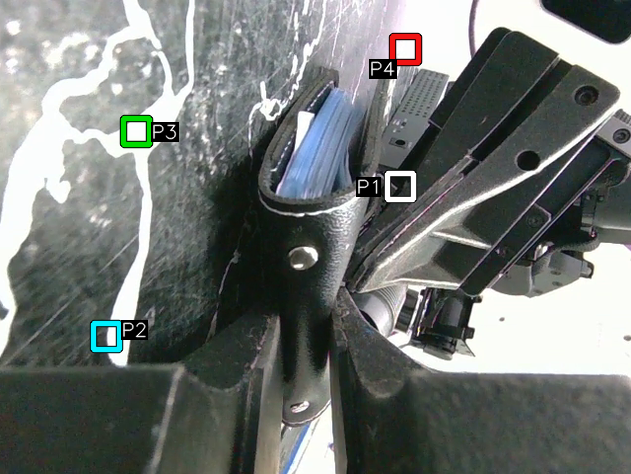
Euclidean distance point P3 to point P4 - 0.232 metres
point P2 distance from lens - 0.070 metres
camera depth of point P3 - 0.062 metres
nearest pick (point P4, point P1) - Point P1
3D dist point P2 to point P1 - 0.121 metres
